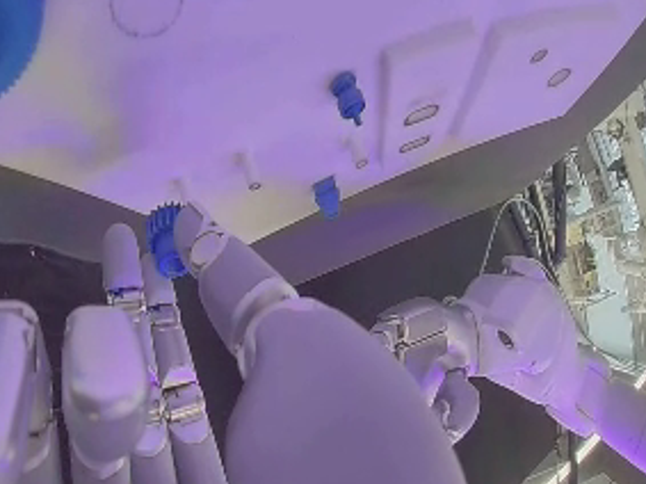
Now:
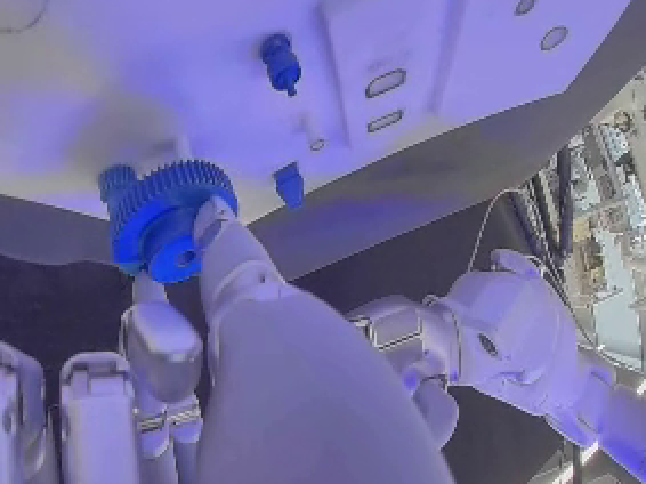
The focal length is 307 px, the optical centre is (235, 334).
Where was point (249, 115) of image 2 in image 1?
[308, 135]
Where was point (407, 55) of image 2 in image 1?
[442, 94]
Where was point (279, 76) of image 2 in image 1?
[348, 108]
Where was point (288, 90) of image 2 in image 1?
[355, 119]
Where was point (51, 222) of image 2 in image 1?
[110, 221]
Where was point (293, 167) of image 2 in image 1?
[331, 180]
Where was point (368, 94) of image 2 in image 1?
[406, 123]
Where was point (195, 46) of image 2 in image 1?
[282, 77]
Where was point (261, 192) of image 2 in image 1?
[297, 201]
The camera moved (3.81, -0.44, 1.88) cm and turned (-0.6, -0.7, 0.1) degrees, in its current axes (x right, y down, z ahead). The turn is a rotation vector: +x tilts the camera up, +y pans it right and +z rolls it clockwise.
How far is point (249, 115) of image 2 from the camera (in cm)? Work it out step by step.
In image 1: (308, 135)
Lens distortion: too large to triangulate
Estimated depth ≈ 14.9 cm
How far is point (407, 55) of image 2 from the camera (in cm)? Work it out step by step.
In image 1: (442, 94)
Lens distortion: too large to triangulate
Estimated depth ≈ 11.5 cm
